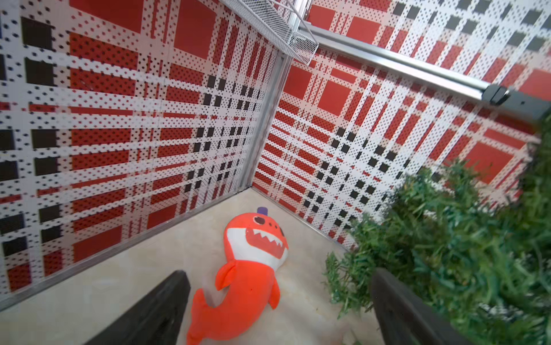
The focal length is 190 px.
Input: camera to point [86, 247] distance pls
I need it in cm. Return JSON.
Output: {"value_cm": 32.2}
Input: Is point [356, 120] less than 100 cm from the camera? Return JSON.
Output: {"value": true}
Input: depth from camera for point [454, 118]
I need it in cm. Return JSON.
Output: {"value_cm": 43.1}
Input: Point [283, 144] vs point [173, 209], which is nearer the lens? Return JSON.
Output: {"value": "point [173, 209]"}
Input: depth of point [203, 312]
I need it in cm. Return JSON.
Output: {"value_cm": 25.3}
